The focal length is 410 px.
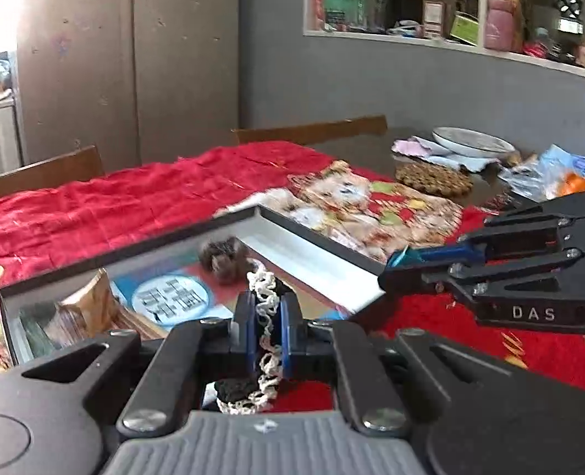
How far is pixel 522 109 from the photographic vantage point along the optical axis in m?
0.906

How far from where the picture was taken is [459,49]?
98.5 centimetres

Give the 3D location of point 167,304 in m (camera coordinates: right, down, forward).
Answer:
(-0.118, 0.065, 0.374)

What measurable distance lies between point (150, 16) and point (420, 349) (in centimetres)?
158.6

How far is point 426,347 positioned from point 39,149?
1514 millimetres

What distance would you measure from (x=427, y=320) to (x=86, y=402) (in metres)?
0.360

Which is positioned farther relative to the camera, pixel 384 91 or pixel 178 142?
pixel 178 142

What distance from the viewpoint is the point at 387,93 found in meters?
1.232

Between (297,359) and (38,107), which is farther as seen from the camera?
(38,107)

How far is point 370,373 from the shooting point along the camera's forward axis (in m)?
0.078

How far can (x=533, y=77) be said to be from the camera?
2.808 ft

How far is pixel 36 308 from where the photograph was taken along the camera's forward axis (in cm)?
33.5

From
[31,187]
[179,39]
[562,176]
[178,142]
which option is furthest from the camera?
[178,142]

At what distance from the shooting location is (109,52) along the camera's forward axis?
49.79 inches

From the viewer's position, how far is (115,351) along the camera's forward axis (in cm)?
8.3

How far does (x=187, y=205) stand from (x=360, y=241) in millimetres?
253

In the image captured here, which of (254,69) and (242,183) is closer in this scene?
(242,183)

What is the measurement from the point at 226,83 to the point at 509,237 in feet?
5.312

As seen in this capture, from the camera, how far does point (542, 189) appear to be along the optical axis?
2.227ft

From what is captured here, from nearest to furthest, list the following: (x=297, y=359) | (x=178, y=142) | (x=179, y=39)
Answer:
(x=297, y=359) < (x=179, y=39) < (x=178, y=142)

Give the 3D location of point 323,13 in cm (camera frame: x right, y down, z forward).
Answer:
(11.9, -79.5, 130.5)

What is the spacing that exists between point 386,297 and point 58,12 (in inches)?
55.05

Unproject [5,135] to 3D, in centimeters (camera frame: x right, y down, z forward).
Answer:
(-122.4, -41.5, 139.8)
